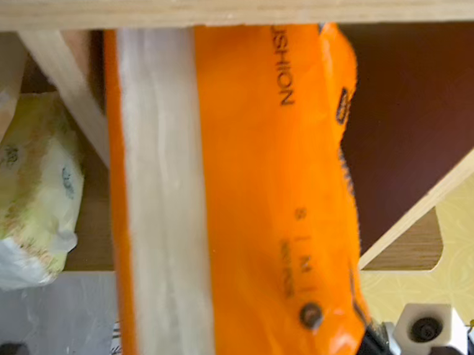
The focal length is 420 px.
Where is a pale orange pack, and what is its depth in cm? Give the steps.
Position in the image: (231, 192)
Opposite edges: (113, 225), (356, 214)
Apparent span = √((356 − 113)² + (225 − 214)²) = 243 px
Actual span ≈ 6.7 cm
Distance from the camera = focal length × actual span ÷ apparent span = 420 × 6.7 ÷ 243 = 11.6 cm
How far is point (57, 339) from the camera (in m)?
0.491
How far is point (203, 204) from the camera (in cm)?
11.4
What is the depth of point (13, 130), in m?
0.319
